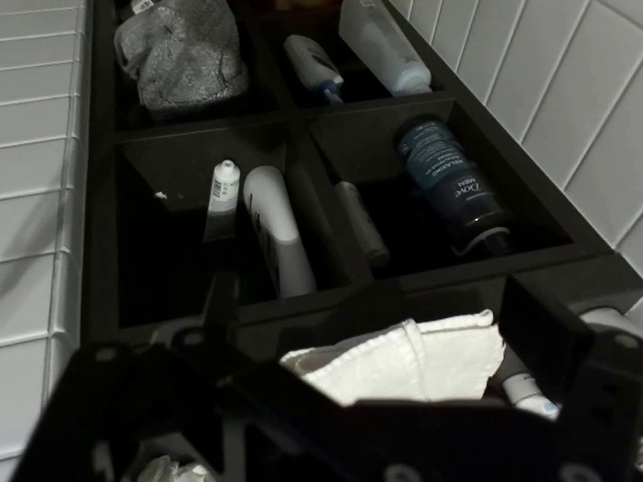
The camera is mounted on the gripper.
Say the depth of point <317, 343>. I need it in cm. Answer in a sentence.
Point <317, 343> appears at a camera distance of 36.3 centimeters.
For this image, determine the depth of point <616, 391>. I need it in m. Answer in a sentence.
The z-distance from the camera to point <616, 391> is 0.095 meters.
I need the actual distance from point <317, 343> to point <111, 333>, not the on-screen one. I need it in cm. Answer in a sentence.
The direct distance between point <317, 343> and point <111, 333> works out to 15.3 centimeters.
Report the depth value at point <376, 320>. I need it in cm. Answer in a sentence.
The z-distance from the camera to point <376, 320> is 38.0 centimeters.
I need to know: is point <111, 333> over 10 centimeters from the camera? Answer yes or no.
yes
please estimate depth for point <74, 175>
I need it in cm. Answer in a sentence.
The distance from the camera to point <74, 175> is 43.0 centimeters.
